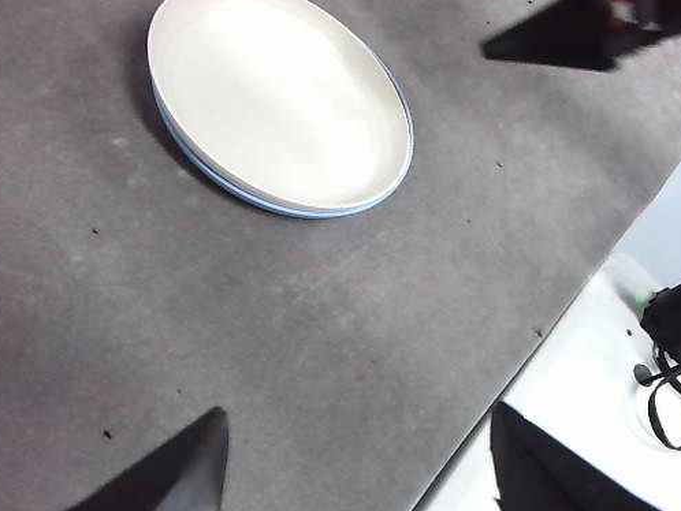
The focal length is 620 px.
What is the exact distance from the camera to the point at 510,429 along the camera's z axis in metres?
0.11

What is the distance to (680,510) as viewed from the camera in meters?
0.46

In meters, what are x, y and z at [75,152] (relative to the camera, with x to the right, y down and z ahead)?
(-0.166, -0.065, 0.400)

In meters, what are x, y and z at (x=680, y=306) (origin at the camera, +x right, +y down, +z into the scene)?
(0.273, 0.041, 0.492)

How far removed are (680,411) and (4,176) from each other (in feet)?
1.72

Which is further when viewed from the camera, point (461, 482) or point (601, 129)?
point (601, 129)

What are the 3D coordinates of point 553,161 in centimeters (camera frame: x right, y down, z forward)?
(20.5, -9.0, 59.6)

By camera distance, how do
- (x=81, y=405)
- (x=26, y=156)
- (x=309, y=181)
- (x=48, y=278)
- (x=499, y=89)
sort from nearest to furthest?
1. (x=81, y=405)
2. (x=48, y=278)
3. (x=26, y=156)
4. (x=309, y=181)
5. (x=499, y=89)

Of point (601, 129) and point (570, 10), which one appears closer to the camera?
point (570, 10)

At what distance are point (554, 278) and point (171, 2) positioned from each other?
369 millimetres

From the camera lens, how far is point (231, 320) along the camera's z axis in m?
0.39

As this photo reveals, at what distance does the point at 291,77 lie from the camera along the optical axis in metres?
0.51

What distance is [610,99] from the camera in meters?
0.69

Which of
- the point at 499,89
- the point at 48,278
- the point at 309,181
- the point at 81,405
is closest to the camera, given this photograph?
the point at 81,405

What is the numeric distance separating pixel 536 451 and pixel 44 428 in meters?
0.30

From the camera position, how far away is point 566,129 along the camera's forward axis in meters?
0.63

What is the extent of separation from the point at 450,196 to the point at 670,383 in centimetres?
24.4

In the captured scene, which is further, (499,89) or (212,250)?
(499,89)

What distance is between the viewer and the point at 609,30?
392mm

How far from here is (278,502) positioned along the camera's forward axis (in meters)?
0.35

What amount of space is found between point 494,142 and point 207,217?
11.46 inches

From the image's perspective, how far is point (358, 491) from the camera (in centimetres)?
37.2

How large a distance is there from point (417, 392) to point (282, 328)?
0.339 ft
